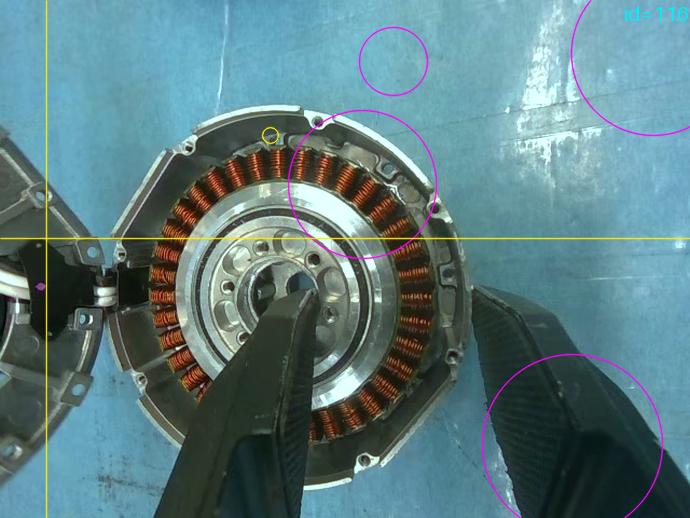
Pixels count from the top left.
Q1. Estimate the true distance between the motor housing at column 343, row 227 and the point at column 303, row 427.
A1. 2.1 inches

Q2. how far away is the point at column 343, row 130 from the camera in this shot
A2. 4.3 inches

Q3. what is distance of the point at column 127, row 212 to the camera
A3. 4.6 inches

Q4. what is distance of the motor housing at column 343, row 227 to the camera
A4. 4.3 inches

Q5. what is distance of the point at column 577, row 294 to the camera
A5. 4.3 inches

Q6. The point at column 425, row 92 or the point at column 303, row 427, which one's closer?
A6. the point at column 303, row 427

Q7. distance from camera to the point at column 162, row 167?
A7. 4.5 inches

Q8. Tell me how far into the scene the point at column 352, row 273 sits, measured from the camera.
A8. 4.3 inches

